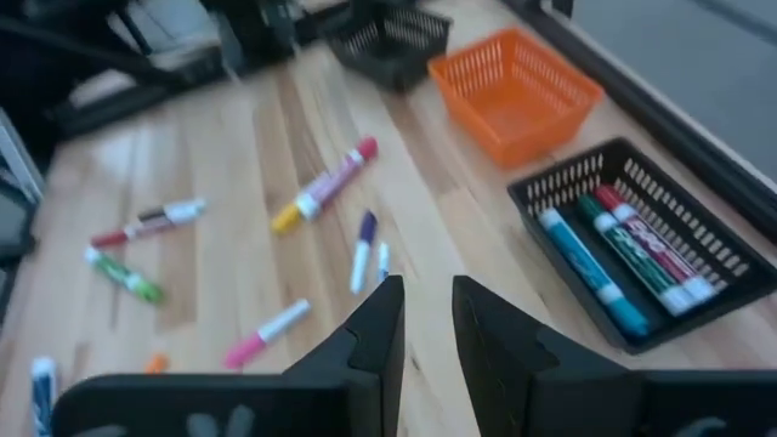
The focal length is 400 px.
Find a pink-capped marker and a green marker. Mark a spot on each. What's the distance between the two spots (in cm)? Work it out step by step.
Pink-capped marker: at (240, 353), depth ≈ 34.9 cm
Green marker: at (106, 265), depth ≈ 43.3 cm
Gap across the image ≈ 19.4 cm
Depth gap = 43.3 - 34.9 = 8.4 cm
Straight-line distance = √(gap across the image² + depth gap²) = √(19.4² + 8.4²) = 21.1 cm
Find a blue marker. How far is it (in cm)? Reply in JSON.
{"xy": [629, 319], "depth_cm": 28.4}
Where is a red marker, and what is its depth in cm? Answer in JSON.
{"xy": [659, 249], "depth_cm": 30.9}
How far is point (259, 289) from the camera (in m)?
0.39
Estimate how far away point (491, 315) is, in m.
0.08
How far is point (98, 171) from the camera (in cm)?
56.0
